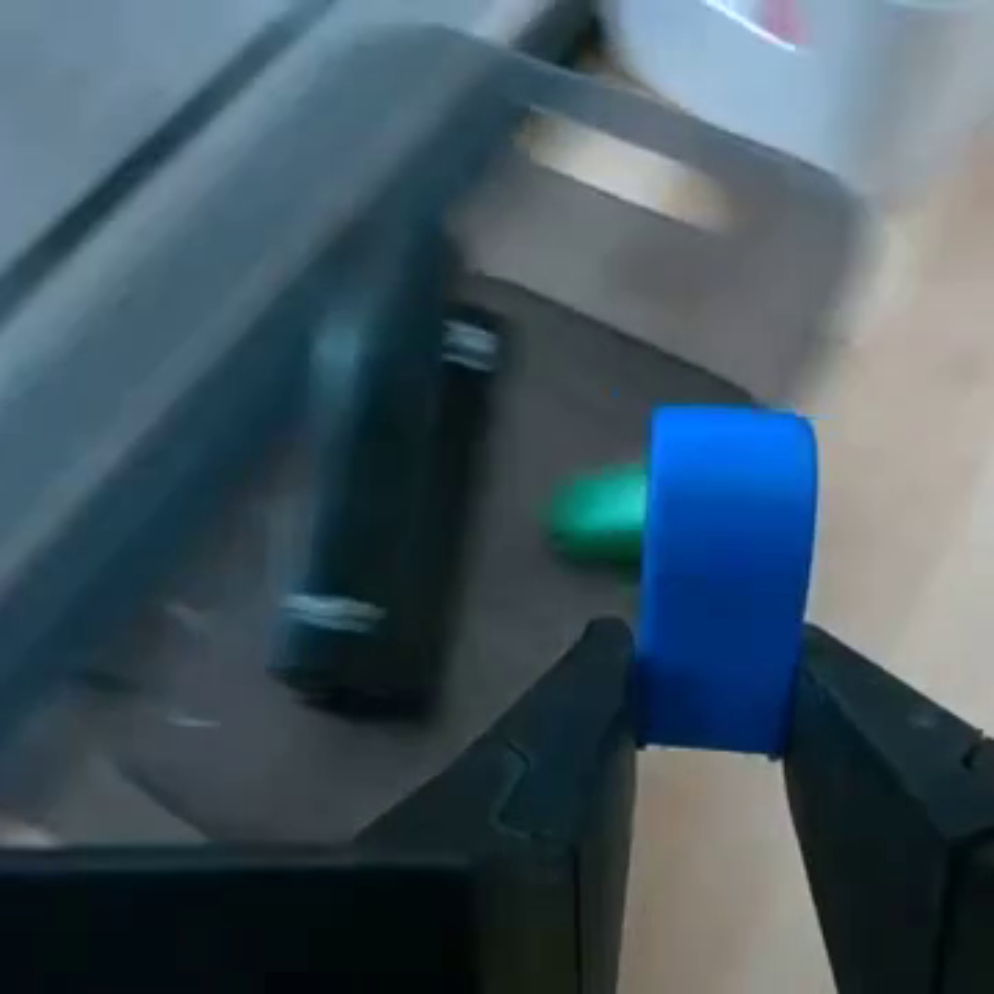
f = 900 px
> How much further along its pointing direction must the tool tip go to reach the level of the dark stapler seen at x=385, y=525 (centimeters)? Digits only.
11.1
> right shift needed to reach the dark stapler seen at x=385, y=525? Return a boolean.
False
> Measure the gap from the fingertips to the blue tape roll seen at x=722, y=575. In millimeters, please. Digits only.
21
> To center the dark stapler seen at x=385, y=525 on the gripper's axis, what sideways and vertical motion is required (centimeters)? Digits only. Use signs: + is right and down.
(-7.1, 2.5)
